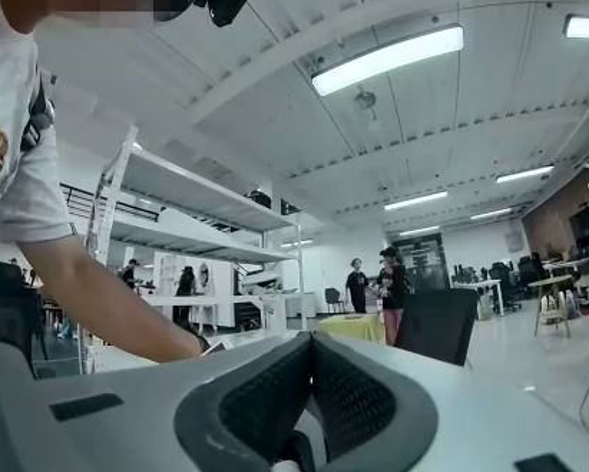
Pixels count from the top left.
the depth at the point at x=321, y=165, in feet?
11
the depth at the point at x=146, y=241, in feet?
5
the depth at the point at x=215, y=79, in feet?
6
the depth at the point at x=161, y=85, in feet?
6
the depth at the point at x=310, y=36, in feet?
4
